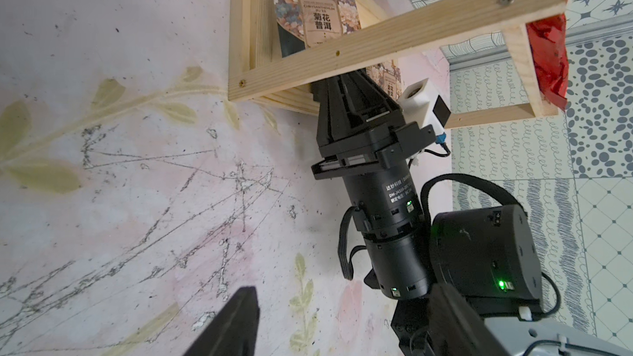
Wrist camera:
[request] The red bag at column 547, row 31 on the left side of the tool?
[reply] No
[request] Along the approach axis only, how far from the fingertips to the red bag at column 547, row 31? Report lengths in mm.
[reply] Close to 176 mm.
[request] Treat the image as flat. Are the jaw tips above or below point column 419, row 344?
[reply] In the image, the jaw tips are above point column 419, row 344.
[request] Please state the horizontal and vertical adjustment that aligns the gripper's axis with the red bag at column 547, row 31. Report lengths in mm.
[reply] Shift 158 mm to the right and 52 mm up.
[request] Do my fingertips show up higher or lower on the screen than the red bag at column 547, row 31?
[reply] The fingertips are lower in the image.
